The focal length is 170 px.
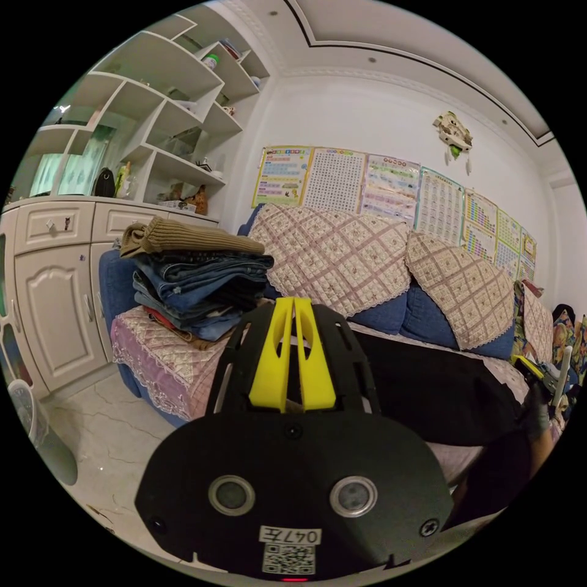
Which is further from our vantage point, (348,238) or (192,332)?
(348,238)

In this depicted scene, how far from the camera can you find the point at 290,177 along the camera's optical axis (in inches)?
78.96

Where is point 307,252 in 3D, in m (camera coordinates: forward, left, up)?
(1.392, -0.098, 0.374)

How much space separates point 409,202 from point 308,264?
5.308 ft

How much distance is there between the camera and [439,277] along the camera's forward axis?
1.168 m

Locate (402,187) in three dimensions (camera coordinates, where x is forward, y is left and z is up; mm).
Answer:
(1640, -1326, 1381)

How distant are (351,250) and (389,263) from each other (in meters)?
0.336

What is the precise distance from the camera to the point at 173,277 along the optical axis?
492 millimetres

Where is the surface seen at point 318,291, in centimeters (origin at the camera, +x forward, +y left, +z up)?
(130.2, -17.4, 4.7)

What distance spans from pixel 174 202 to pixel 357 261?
6.106 ft

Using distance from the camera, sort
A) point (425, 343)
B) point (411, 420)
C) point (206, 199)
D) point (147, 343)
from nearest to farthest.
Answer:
point (411, 420), point (147, 343), point (425, 343), point (206, 199)

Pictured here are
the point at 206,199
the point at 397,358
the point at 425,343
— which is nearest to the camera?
the point at 397,358

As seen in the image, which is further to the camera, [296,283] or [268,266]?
[296,283]

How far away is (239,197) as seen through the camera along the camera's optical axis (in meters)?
2.129

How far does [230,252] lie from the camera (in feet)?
2.408

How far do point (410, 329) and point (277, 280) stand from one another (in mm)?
1188

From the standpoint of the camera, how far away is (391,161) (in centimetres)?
158.1

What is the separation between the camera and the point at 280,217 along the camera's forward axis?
153.1cm

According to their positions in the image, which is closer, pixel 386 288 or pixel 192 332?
pixel 192 332

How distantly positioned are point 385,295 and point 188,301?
4.173ft

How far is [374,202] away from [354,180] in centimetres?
38.5

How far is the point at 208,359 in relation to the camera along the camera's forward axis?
2.013ft

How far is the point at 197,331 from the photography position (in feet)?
2.138
